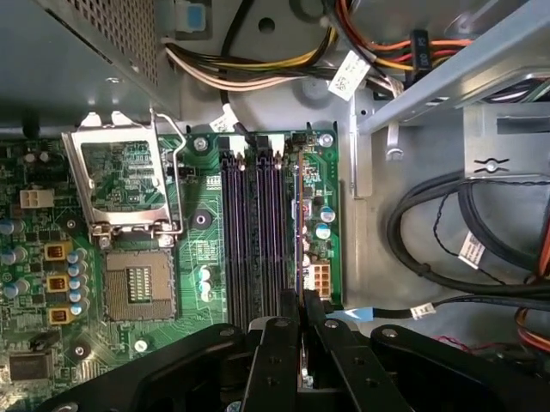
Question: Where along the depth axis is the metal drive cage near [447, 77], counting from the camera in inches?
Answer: 4.0 inches.

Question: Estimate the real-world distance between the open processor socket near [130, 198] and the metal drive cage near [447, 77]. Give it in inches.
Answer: 6.6 inches.

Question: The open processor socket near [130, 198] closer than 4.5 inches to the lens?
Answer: No.

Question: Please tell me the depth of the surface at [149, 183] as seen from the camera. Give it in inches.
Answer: 7.6 inches.

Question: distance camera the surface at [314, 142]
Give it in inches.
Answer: 7.7 inches.

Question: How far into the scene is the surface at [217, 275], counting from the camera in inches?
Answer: 7.8 inches.

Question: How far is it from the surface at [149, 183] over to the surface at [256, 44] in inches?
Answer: 4.1 inches.

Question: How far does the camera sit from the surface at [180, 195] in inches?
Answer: 7.4 inches.

